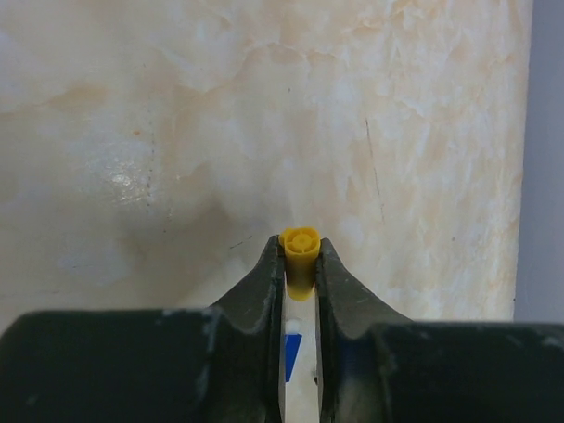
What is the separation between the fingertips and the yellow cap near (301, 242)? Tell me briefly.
26 mm, roughly.
